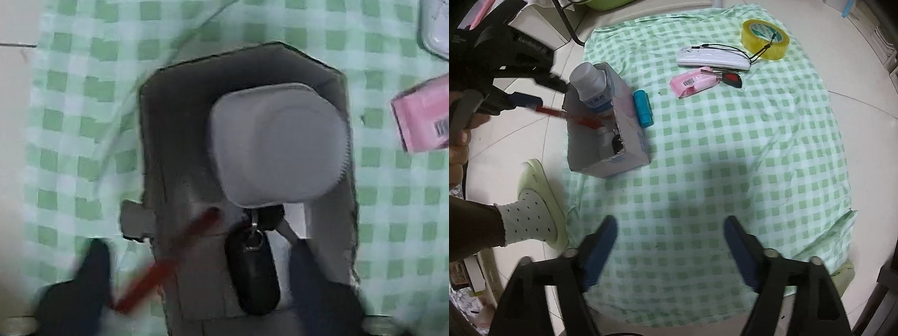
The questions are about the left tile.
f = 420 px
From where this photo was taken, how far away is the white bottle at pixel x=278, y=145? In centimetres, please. 14.4 centimetres.
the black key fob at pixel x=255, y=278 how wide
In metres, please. 0.032 metres.
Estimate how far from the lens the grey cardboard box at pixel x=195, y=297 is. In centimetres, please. 28.2 centimetres.
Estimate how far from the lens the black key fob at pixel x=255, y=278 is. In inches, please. 10.6 inches.
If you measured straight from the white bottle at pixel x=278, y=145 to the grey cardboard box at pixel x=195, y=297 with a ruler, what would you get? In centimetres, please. 17.9 centimetres.
